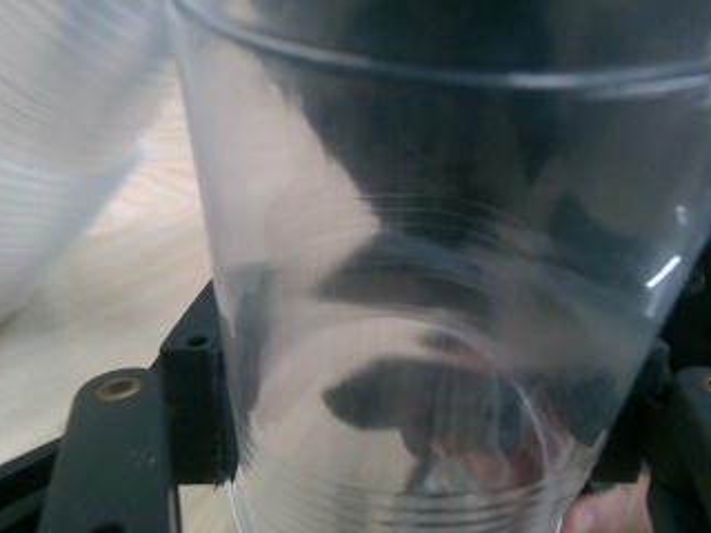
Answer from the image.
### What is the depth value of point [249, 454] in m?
About 0.078 metres

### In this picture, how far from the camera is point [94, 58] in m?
About 0.113 metres

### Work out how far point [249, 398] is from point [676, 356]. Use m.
About 0.138 metres

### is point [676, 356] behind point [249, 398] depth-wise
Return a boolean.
True

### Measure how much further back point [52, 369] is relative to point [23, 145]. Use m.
About 0.068 metres

